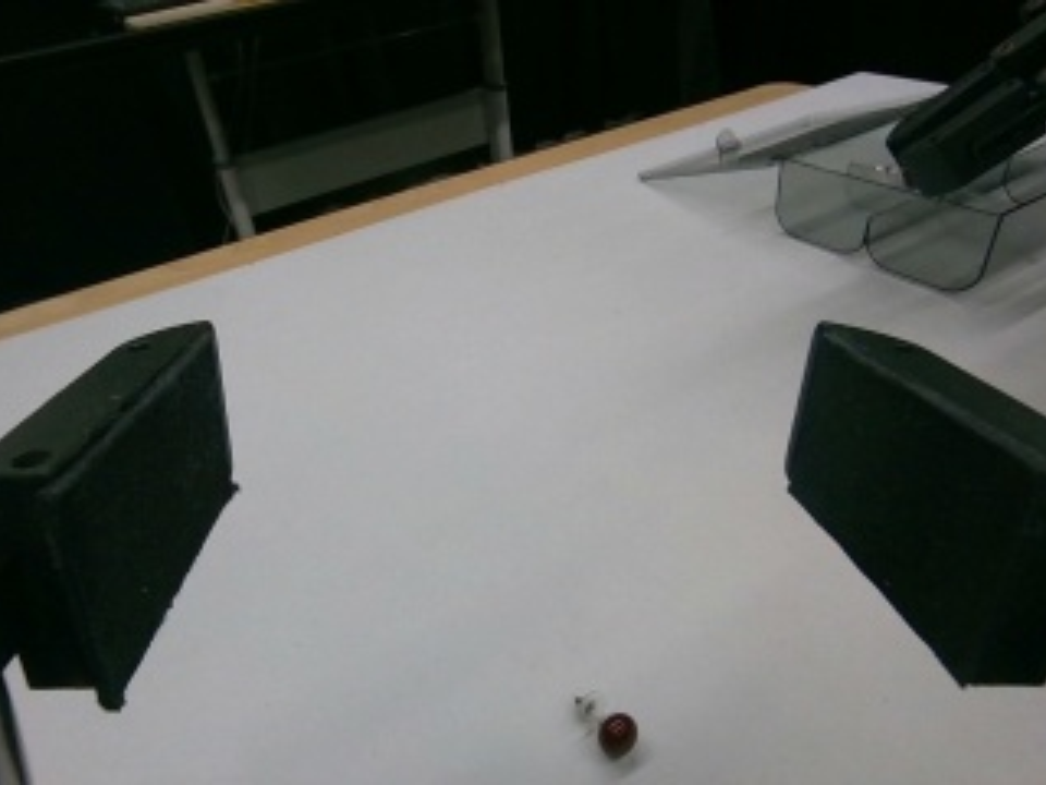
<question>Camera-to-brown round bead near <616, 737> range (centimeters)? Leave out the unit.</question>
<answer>19.1</answer>
